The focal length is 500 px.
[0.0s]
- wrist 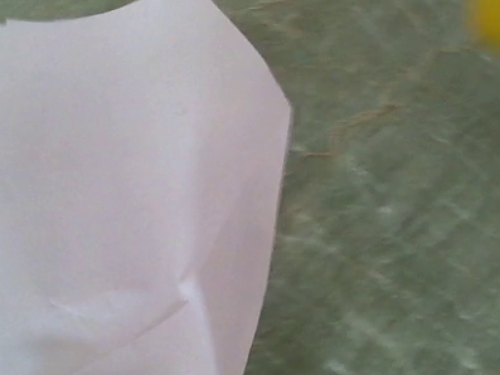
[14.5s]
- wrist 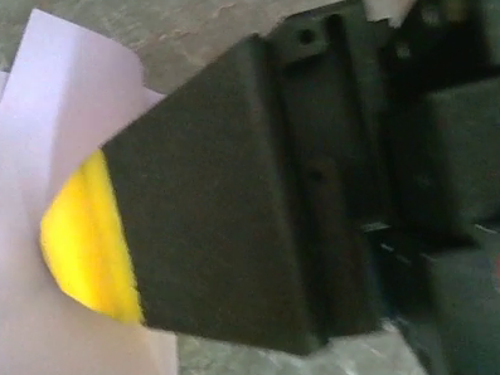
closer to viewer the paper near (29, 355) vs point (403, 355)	The paper near (29, 355).
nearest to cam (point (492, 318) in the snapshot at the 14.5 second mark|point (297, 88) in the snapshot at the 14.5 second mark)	Point (492, 318) in the snapshot at the 14.5 second mark.
